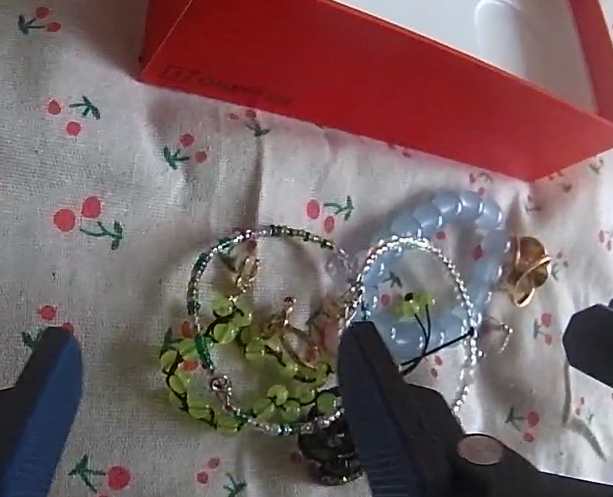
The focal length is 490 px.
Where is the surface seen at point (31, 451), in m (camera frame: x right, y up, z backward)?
(-0.042, -0.034, -0.082)

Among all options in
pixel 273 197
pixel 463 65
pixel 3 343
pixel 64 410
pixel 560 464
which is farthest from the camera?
pixel 560 464

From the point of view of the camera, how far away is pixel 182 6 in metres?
0.132

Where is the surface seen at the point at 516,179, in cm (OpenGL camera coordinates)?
(9.2, 2.8, -24.4)

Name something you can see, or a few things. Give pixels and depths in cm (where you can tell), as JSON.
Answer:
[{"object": "green bead bracelet", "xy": [238, 372]}, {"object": "pale blue bead bracelet", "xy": [453, 230]}, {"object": "open red box", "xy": [374, 71], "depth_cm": 16.0}]

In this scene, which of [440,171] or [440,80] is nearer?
[440,80]

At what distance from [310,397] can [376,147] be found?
9.0 cm

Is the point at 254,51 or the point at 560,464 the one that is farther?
the point at 560,464

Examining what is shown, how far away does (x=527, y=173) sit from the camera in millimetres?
240

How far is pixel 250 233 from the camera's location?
171 mm

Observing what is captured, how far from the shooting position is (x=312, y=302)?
179 millimetres

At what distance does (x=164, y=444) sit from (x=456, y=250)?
0.415 feet

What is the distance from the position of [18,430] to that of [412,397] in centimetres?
6.4

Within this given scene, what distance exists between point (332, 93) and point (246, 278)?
60 millimetres

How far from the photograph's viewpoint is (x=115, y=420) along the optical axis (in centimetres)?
14.1

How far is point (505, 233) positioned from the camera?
0.761 ft

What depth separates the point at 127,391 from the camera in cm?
14.4

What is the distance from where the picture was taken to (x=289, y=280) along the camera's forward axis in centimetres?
17.6
